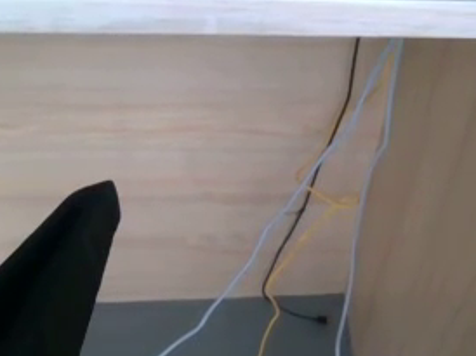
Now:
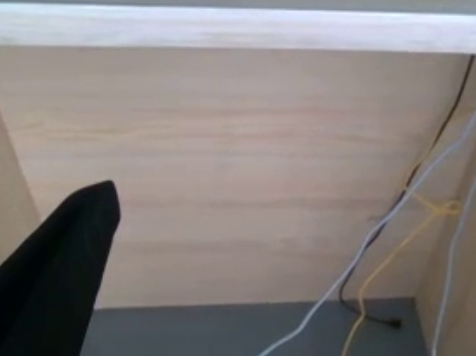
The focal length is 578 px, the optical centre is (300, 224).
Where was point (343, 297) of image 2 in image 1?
[264, 294]
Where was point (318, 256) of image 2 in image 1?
[237, 251]
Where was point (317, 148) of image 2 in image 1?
[215, 142]
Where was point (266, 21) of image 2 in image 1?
out of view
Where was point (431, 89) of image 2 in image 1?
[325, 80]
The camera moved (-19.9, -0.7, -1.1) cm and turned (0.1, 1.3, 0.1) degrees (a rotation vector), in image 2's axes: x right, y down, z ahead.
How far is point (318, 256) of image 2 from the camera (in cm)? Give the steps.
Same point in image 1: (237, 251)
Lens distortion: small
Without the rotation = (237, 251) rotated by (-0.1, -1.3, -0.1) degrees = (224, 252)
Disparity in x = 224 − 318 = -94 px
Pixels from centre = 224 − 300 = -76 px
Depth = (focal length × move right − pixels from centre × move ahead) / disparity = (578 × (-19.9) − (-76) × (-1.1)) / (-94) = (-11502.2 − 83.6) / (-94) = -11585.8 / (-94) = 123.3 cm
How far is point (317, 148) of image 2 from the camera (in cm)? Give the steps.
Same point in image 1: (215, 142)
Lens distortion: small
Without the rotation = (215, 142) rotated by (-0.1, -1.3, -0.1) degrees = (201, 143)
Disparity in x = 201 − 317 = -116 px
Pixels from centre = 201 − 300 = -99 px
Depth = (focal length × move right − pixels from centre × move ahead) / disparity = (578 × (-19.9) − (-99) × (-1.1)) / (-116) = (-11502.2 − 108.9) / (-116) = -11611.1 / (-116) = 100.1 cm
